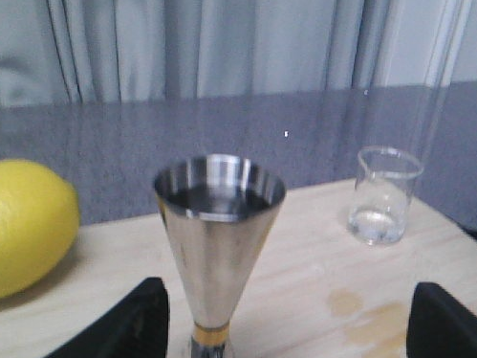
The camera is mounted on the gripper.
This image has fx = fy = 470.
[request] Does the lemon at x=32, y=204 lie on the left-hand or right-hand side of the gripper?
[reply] Left
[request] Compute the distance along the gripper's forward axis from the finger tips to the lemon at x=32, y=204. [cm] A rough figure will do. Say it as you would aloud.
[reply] Fourteen centimetres
